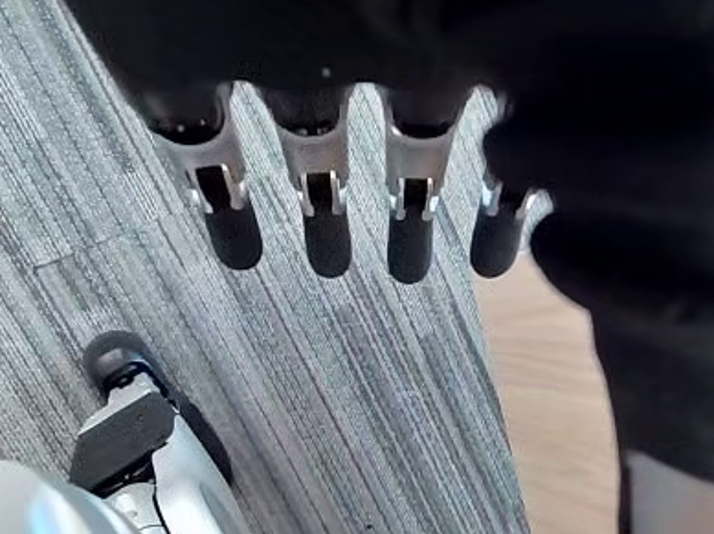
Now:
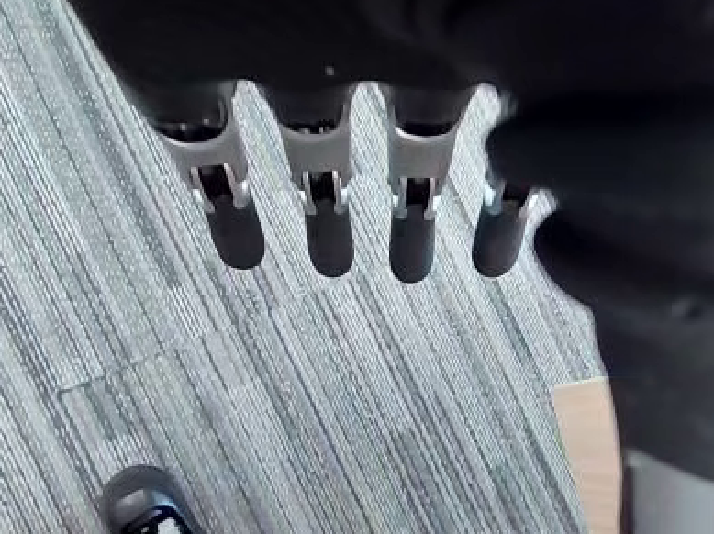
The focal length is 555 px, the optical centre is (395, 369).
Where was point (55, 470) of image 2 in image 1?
[39, 335]
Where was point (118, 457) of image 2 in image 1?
[93, 325]
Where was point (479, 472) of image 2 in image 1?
[410, 341]
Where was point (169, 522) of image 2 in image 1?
[143, 375]
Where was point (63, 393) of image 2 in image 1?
[38, 269]
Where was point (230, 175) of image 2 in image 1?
on the gripper
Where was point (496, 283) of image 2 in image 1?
hidden
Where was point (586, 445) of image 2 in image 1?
[494, 312]
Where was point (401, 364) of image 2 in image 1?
hidden
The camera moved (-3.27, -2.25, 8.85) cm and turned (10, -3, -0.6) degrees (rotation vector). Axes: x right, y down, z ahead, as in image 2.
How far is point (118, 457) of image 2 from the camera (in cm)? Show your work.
Same point in image 1: (93, 325)
Lens distortion: small
Corrected for the turn = (93, 325) rotated by (-10, 3, 0.6) degrees = (129, 419)
Shift in y = 419 - 457 = -38 px
Pixels from centre = 419 - 369 = 50 px
Depth = (focal length * move down - pixels from centre * move ahead) / shift = (555 * (-2.25) - 50 * 8.85) / (-38) = (-1248.75 - 442.5) / (-38) = -1691.25 / (-38) = 44.5 cm
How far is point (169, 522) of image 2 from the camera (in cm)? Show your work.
Same point in image 1: (143, 375)
Lens distortion: small
Corrected for the turn = (143, 375) rotated by (-10, 3, 0.6) degrees = (173, 469)
Shift in y = 469 - 522 = -53 px
Pixels from centre = 469 - 369 = 100 px
Depth = (focal length * move down - pixels from centre * move ahead) / shift = (555 * (-2.25) - 100 * 8.85) / (-53) = (-1248.75 - 885) / (-53) = -2133.75 / (-53) = 40.3 cm
